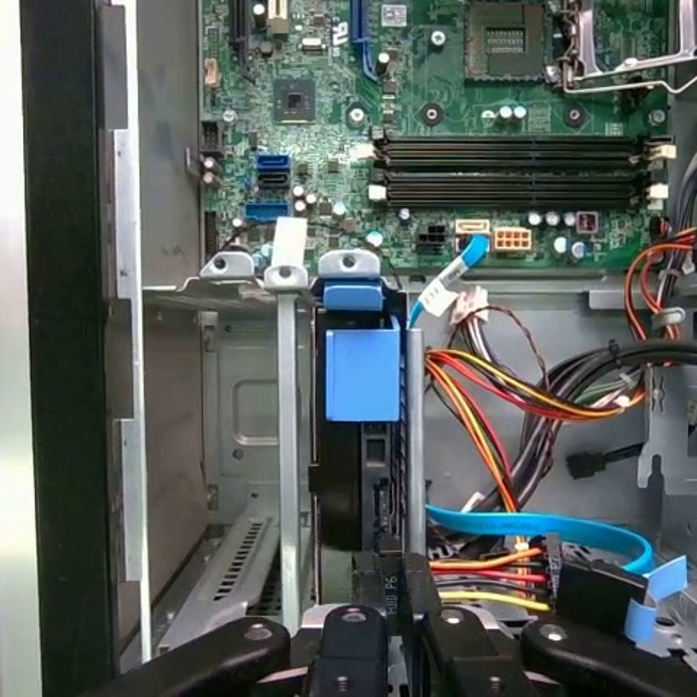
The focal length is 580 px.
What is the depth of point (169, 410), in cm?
25.3
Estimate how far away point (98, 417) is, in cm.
14.6
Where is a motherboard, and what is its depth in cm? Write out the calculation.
Position in the image: (416, 127)
Edges: (201, 136), (664, 136)
Span in the image = 664 − 201 = 463 px
Real span ≈ 23.6 cm
Distance = focal length × real span / span in the image = 580 × 23.6 / 463 = 29.6 cm
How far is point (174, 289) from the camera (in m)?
0.161
